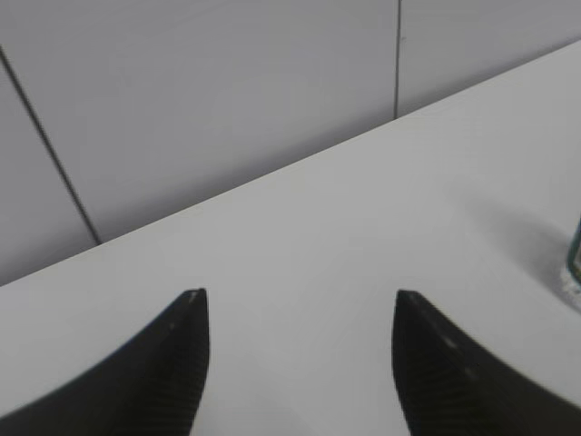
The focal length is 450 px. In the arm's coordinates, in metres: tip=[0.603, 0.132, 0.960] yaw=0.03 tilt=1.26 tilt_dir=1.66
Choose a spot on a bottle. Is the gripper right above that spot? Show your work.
Bottle: pixel (574, 255)
Where the gripper would land: below the picture
Error right in the picture ≈ 0.174 m
Error up in the picture ≈ 0.156 m
Picture right, in the arm's axes = (cos(yaw), sin(yaw)) = (cos(0.03), sin(0.03)) = (1.000, 0.030)
Picture up, in the arm's axes = (-sin(yaw), cos(yaw)) = (-0.030, 1.000)
Move = error right × picture right + error up × picture up = 0.174 × (1.000, 0.030) + 0.156 × (-0.030, 1.000) = (0.169, 0.161) m
New position = tip + move = (0.603, 0.132) + (0.169, 0.161) = (0.772, 0.293) m
Length of the move = √(0.169² + 0.161²) = 0.233 m
Lined up (within 0.02 m)? 0.233 ≥ 0.02, so no
